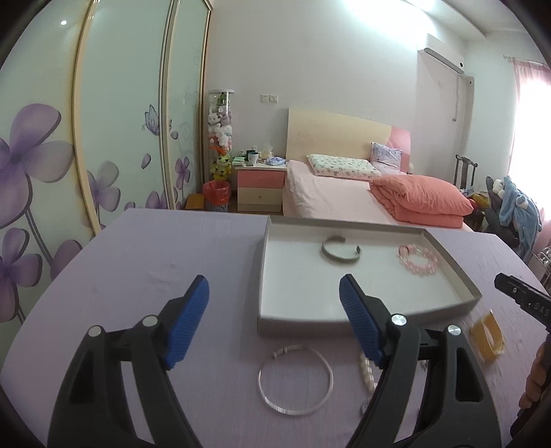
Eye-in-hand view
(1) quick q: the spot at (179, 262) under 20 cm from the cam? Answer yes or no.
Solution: no
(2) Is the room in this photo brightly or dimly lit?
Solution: Brightly lit
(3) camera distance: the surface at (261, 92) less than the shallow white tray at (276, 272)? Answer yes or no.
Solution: no
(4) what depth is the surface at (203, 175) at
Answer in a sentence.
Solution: The camera is separated from the surface at (203, 175) by 219.0 cm.
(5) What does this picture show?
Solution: A robot gripper's blue-padded fingers are over a pale purple table holding a white tray and some bracelet-like items, with a pink bed and a flower-patterned wardrobe behind.
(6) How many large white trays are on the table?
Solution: There is one large white tray on the table.
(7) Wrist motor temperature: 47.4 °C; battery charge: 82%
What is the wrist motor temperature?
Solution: 47.4 °C
